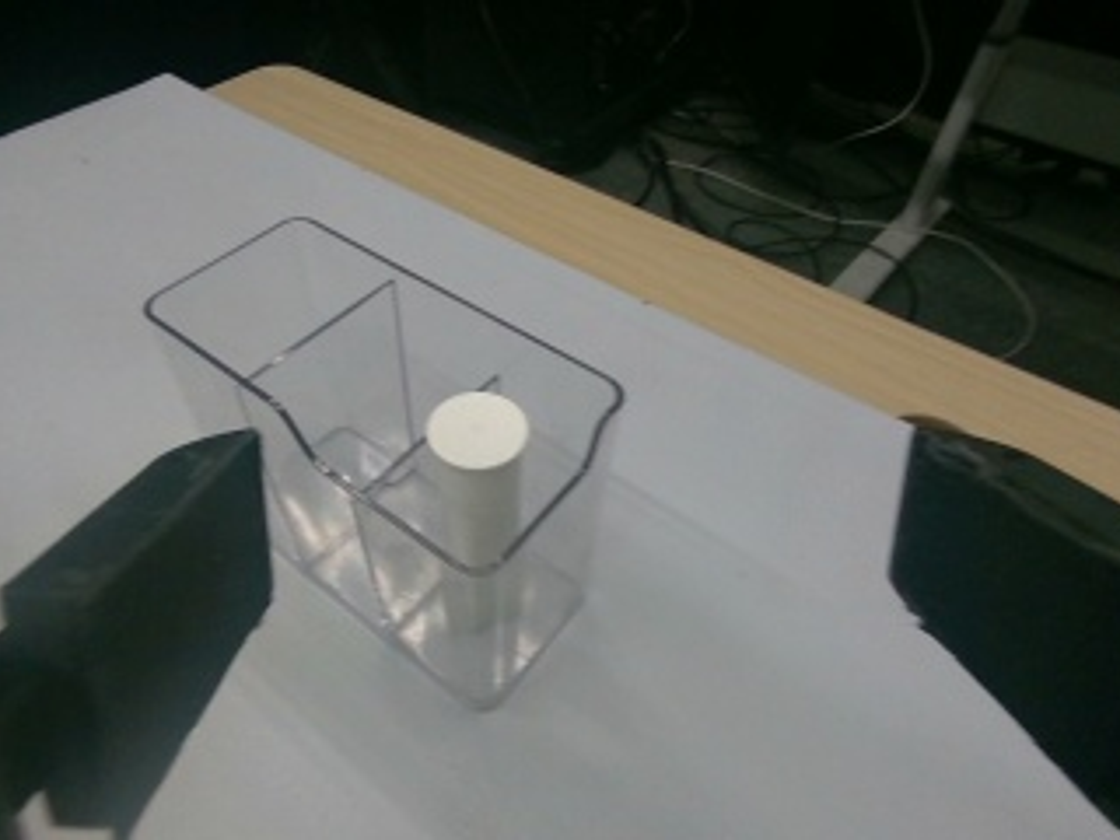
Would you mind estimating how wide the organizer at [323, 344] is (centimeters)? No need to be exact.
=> 15 centimetres
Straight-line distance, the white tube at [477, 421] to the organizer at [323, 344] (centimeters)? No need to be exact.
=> 5 centimetres
